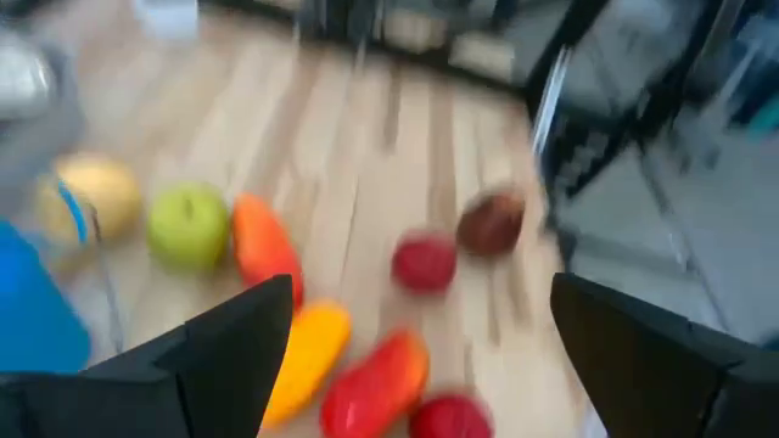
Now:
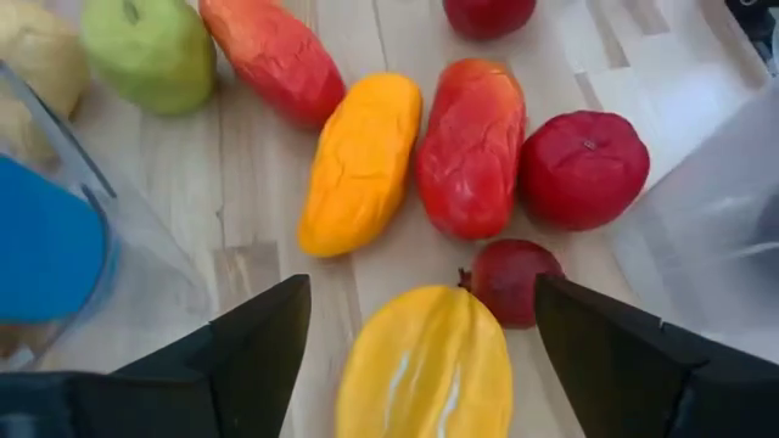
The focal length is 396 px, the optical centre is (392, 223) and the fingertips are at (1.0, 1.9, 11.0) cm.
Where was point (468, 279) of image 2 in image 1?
out of view
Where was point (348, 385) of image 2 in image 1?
out of view
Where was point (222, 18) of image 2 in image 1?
[244, 232]
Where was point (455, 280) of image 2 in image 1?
out of view
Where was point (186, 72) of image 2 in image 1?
[204, 256]
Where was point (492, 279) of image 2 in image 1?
out of view
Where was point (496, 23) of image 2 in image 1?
[422, 285]
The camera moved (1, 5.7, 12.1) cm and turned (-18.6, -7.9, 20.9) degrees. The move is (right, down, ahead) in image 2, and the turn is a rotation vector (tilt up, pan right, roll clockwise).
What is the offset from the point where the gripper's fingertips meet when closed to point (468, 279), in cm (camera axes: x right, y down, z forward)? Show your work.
Same point in image 1: out of view, so can't triangulate
Estimated depth ≈ 22.5 cm
Right of the camera = (x - centre x) · depth / focal length = (468 - 392) · 22.5 / 396 = 4.3 cm
Down from the camera = (y - centre y) · depth / focal length = (279 - 223) · 22.5 / 396 = 3.2 cm
From the fingertips = (right, down, depth) - fingertips = (4.3, 3.2, 22.5) - (1.0, 1.9, 11.0) = (3.3, 1.3, 11.5) cm
Would the fingertips close on that exact spot? no
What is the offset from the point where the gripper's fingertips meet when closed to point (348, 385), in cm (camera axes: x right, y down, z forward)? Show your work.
Same point in image 1: out of view, so can't triangulate
Estimated depth ≈ 17.6 cm
Right of the camera = (x - centre x) · depth / focal length = (348 - 392) · 17.6 / 396 = -2.0 cm
Down from the camera = (y - centre y) · depth / focal length = (385 - 223) · 17.6 / 396 = 7.2 cm
From the fingertips = (right, down, depth) - fingertips = (-2.0, 7.2, 17.6) - (1.0, 1.9, 11.0) = (-3.0, 5.3, 6.6) cm
Would the fingertips close on that exact spot? no
